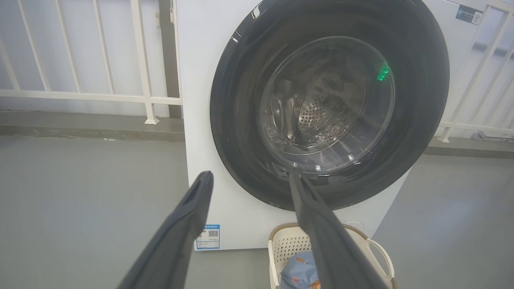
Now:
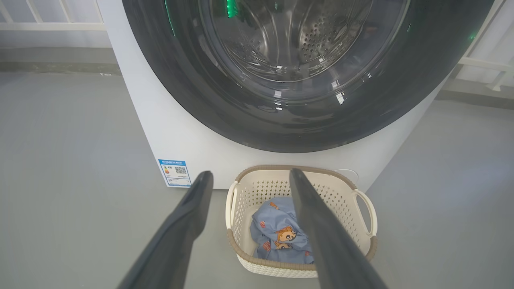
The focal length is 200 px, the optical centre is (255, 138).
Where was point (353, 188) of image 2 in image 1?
[365, 238]
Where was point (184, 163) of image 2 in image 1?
[218, 226]
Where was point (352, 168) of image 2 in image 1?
[359, 219]
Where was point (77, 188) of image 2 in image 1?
[95, 262]
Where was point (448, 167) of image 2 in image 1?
[427, 211]
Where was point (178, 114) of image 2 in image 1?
[224, 183]
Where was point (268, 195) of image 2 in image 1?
[291, 251]
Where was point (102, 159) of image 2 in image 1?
[117, 228]
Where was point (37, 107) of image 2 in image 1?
[37, 173]
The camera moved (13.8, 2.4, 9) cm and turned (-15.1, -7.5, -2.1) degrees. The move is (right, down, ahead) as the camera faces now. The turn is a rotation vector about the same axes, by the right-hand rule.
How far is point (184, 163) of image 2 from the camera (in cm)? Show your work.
In image 1: (218, 226)
Lens distortion: small
With the camera's turn undone = (218, 226) rotated by (15.1, 7.5, 2.1) degrees = (244, 167)
Shift in x = 244 - 184 = 60 px
Pixels from centre = 244 - 255 = -11 px
Depth = (focal length * move right - pixels from centre * move ahead) / shift = (200 * 13.8 - (-11) * 9) / 60 = (2760 - (-99)) / 60 = 2859 / 60 = 47.6 cm
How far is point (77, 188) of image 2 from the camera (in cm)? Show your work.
In image 1: (95, 262)
Lens distortion: too large to triangulate
Depth by eye: about 54.9 cm
